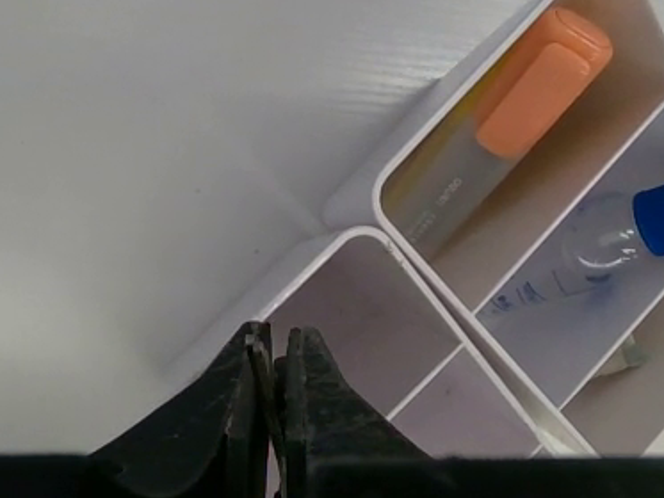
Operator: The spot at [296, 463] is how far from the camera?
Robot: That's 7.7 cm.
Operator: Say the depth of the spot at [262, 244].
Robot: Depth: 29.9 cm.
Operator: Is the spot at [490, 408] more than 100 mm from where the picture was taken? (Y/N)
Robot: Y
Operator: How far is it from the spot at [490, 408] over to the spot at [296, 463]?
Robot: Around 16.2 cm, point to point.
